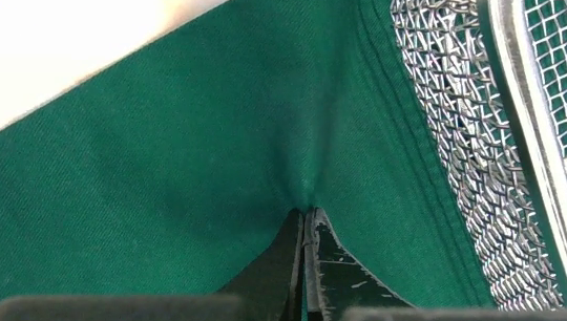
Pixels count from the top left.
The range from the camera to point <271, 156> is 0.142 m.
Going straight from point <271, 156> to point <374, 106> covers 0.036 m.
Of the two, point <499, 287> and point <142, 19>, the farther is point <499, 287>.
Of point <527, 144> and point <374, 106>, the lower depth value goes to point <527, 144>.
